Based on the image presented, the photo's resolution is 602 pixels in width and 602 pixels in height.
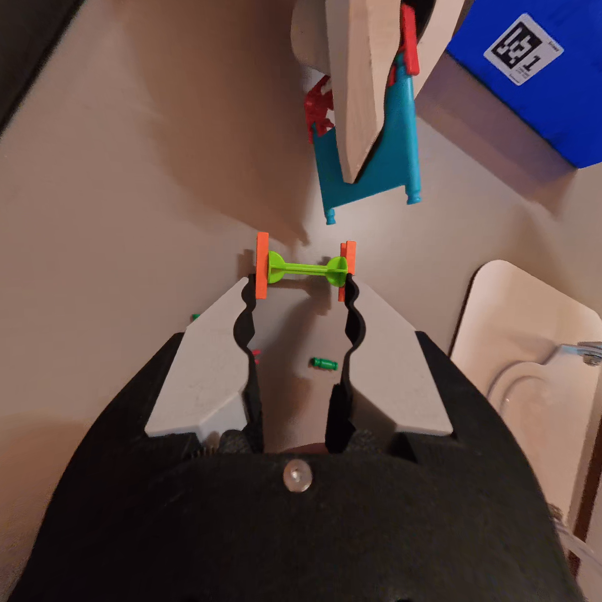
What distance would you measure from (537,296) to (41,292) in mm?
353

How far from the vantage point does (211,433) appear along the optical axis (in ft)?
0.21

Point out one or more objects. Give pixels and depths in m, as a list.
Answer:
- blue box (537, 97): 0.204 m

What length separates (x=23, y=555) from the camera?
0.13 m

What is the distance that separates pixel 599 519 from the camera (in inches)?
9.46

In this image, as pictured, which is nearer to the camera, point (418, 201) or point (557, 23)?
point (418, 201)

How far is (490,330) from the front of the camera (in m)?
0.21

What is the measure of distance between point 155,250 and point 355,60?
0.13m

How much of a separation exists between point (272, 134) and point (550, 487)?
361 millimetres

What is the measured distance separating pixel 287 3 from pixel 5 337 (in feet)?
0.87

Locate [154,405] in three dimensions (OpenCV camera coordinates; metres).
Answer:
(-0.038, 0.027, 0.066)

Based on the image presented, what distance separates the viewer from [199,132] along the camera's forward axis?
155mm

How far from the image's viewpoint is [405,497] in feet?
0.15

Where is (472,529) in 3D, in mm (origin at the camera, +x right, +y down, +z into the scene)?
(29, 39, 43)

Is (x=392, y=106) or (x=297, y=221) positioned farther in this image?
(x=297, y=221)

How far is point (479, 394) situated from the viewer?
0.07m

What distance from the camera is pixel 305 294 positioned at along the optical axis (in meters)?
0.17

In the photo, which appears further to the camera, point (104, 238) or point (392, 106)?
point (104, 238)
